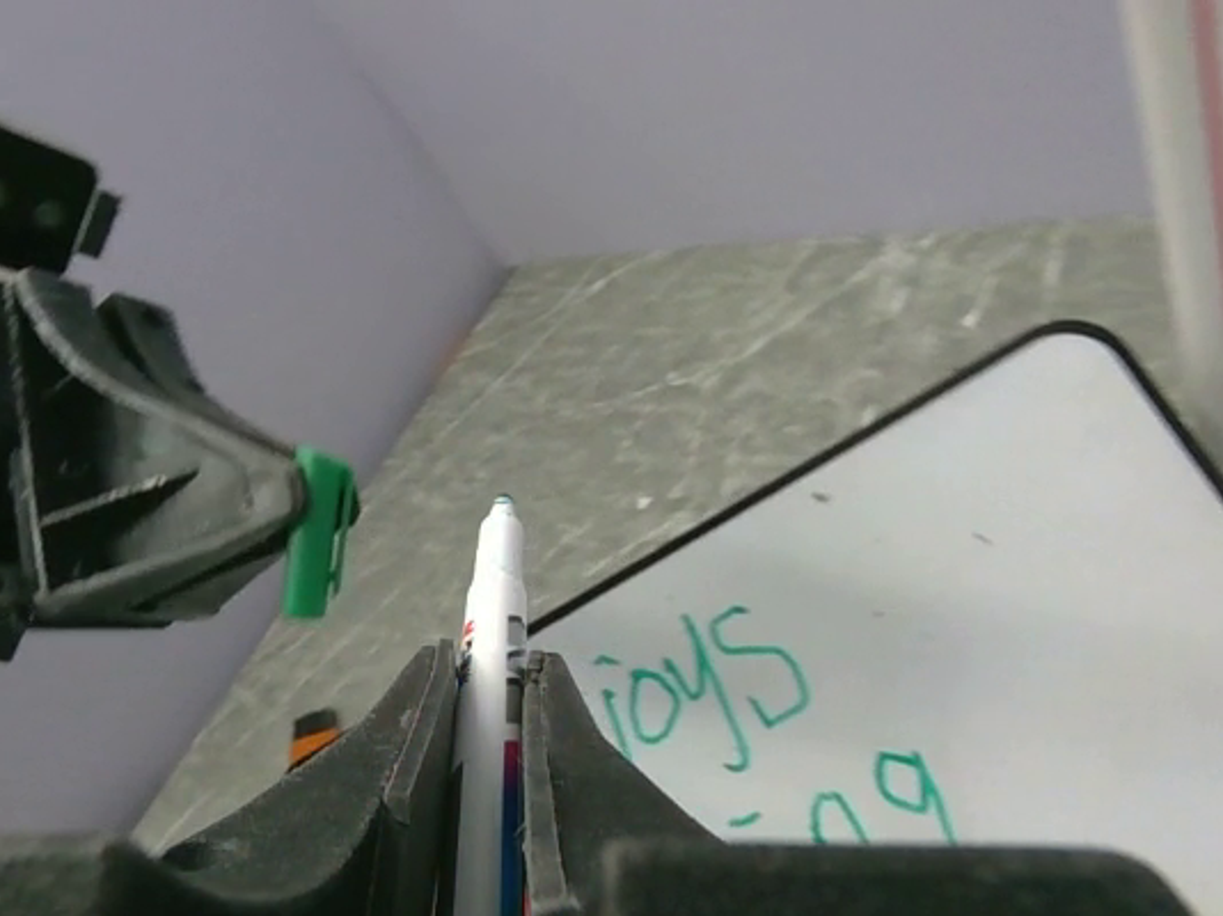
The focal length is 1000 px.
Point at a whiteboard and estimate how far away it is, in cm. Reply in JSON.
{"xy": [981, 642], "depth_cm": 37.7}
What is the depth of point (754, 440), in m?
0.707
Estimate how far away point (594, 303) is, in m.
0.922
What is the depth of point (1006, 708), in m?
0.371
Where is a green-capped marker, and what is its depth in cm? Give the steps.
Pixel: (314, 555)
Endpoints: (314, 617), (329, 457)
Size in pixels = sqrt((329 - 314)^2 + (617 - 457)^2) = 161 px
Real size: about 3.9 cm
Depth = focal length * real size / size in pixels = 1000 * 3.9 / 161 = 24.2 cm
